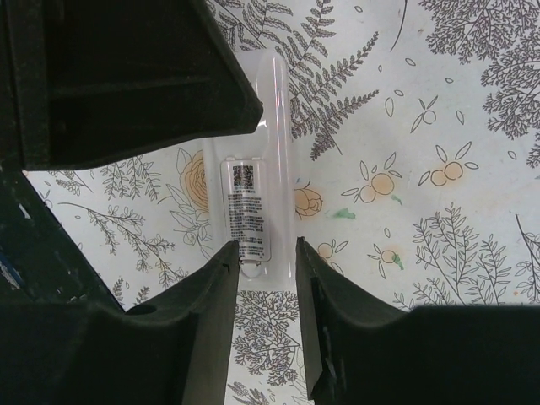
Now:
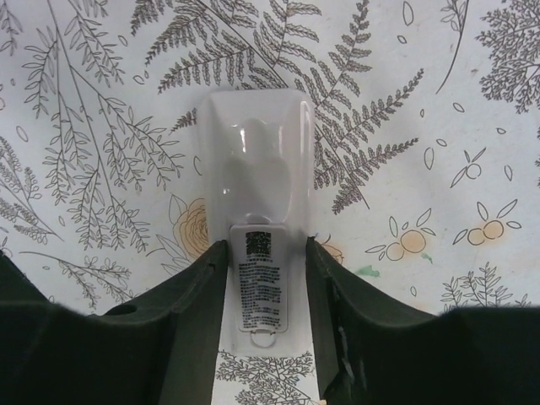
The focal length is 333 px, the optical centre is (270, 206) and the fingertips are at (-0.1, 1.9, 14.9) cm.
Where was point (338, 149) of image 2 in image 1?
[313, 103]
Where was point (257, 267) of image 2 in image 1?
[243, 198]
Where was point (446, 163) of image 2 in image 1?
[405, 111]
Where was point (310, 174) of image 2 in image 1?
[287, 121]
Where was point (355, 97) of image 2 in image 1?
[324, 58]
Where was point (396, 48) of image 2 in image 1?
[355, 16]
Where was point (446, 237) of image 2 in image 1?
[412, 179]
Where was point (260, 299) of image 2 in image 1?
[246, 229]
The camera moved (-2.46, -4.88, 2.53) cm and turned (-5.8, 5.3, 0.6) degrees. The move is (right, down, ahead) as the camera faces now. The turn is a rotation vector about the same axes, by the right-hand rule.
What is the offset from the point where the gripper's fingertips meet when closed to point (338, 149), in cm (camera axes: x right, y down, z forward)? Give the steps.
Same point in image 1: (313, 103)
Lens distortion: small
Corrected for the turn = (313, 103) rotated by (5.8, -5.3, -0.6) degrees = (282, 65)
Shift in y = 65 − 149 = -84 px
Pixels from centre = 65 − 206 = -141 px
Depth = (focal length × move down − pixels from centre × move ahead) / shift = (333 × (-4.88) − (-141) × 2.53) / (-84) = (-1625.04 − (-356.73)) / (-84) = -1268.31 / (-84) = 15.1 cm
Right of the camera = (x − centre x) × depth / focal length = (338 − 270) × 15.1 / 333 = 3.1 cm
Down from the camera = (y − centre y) × depth / focal length = (149 − 206) × 15.1 / 333 = -2.6 cm
Offset = (right, down, depth) − fingertips = (3.1, -2.6, 15.1) − (-0.1, 1.9, 14.9) = (3.2, -4.5, 0.2) cm
Would the fingertips close on that exact spot? no
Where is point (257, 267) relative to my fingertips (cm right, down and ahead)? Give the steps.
Same point in image 1: (243, 198)
Lens distortion: small
Corrected for the turn = (243, 198) rotated by (5.8, -5.3, -0.6) degrees = (211, 164)
Shift in y = 164 − 267 = -103 px
Pixels from centre = 164 − 206 = -42 px
Depth = (focal length × move down − pixels from centre × move ahead) / shift = (333 × (-4.88) − (-42) × 2.53) / (-103) = (-1625.04 − (-106.26)) / (-103) = -1518.78 / (-103) = 14.7 cm
Right of the camera = (x − centre x) × depth / focal length = (257 − 270) × 14.7 / 333 = -0.6 cm
Down from the camera = (y − centre y) × depth / focal length = (267 − 206) × 14.7 / 333 = 2.7 cm
Offset = (right, down, depth) − fingertips = (-0.6, 2.7, 14.7) − (-0.1, 1.9, 14.9) = (-0.5, 0.8, -0.2) cm
Would the fingertips close on that exact spot? yes
